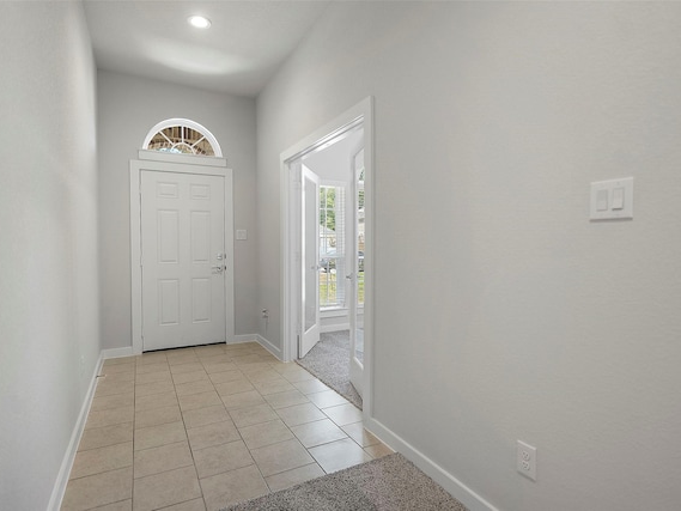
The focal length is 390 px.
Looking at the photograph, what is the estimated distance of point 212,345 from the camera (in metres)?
4.61

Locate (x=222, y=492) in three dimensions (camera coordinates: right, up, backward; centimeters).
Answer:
(-57, -113, -185)

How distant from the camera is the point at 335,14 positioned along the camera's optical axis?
2.84m

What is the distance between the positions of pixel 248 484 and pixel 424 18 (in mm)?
2471

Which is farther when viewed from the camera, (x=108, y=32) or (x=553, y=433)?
(x=108, y=32)

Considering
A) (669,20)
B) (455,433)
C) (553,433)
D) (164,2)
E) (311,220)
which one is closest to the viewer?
(669,20)

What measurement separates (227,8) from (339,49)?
956 millimetres

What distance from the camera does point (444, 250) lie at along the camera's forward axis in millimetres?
1851

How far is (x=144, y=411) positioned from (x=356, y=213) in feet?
7.14

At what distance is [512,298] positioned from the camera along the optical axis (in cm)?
153

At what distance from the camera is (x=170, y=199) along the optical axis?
172 inches

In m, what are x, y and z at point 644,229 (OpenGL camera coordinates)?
(0.87, 0.08, -1.13)

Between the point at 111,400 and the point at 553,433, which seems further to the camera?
the point at 111,400

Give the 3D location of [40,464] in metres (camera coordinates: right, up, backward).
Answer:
(-1.16, -0.80, -1.48)

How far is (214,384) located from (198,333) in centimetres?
139

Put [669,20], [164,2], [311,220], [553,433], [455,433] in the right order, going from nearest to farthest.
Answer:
[669,20] → [553,433] → [455,433] → [164,2] → [311,220]

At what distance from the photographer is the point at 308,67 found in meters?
3.31

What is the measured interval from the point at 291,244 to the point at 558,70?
286 centimetres

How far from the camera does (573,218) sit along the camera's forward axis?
51.5 inches

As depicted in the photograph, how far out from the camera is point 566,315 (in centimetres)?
134

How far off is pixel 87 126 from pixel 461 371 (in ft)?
10.9

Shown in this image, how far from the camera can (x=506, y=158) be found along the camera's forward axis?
1.54 metres

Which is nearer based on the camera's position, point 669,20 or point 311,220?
point 669,20
